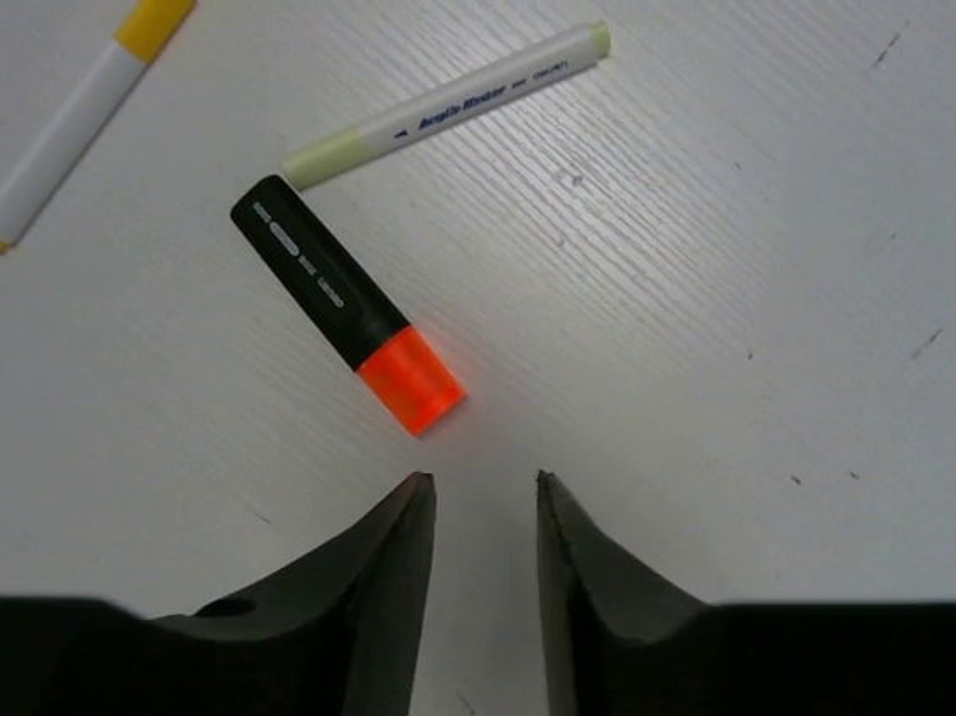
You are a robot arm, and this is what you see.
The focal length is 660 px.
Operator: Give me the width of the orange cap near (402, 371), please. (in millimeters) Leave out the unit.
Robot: 32
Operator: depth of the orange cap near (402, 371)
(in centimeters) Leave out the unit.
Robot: 24
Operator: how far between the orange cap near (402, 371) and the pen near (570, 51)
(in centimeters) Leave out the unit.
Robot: 13
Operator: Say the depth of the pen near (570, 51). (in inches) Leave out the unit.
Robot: 9
